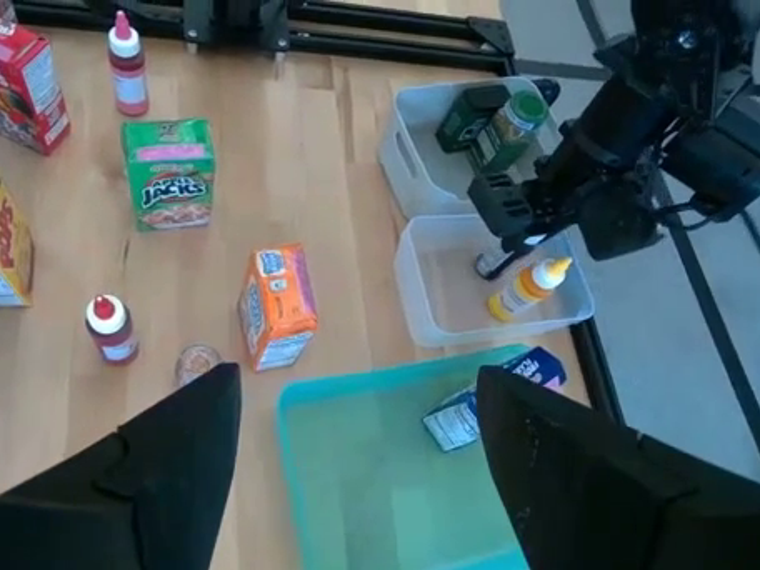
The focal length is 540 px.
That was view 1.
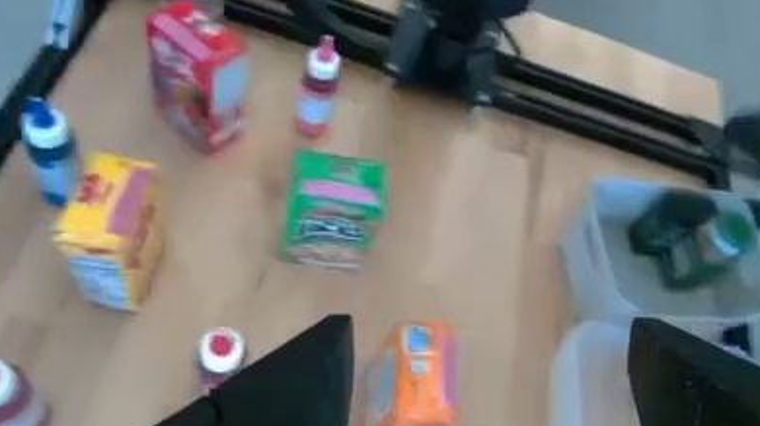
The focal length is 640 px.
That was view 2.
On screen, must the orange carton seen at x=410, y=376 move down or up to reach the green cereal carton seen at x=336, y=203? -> Up.
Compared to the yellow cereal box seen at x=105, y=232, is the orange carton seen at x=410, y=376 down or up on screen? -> Down.
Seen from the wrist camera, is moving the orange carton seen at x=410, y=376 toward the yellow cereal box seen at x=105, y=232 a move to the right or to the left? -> Left.
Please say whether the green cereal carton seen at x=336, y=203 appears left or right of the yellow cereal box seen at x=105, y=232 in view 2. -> Right.
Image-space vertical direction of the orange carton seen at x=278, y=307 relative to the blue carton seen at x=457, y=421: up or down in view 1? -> Up.
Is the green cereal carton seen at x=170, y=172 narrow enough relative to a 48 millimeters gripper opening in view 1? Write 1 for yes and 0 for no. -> 0
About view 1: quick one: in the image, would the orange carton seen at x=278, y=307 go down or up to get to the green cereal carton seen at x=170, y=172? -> Up.
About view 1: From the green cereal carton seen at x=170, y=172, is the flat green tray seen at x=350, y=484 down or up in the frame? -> Down.
